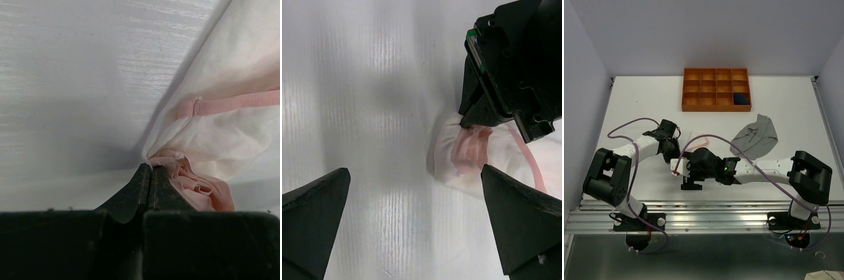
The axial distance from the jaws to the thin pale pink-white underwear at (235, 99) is 0.016 m.
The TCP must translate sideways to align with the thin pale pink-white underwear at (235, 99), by 0.047 m to the right.
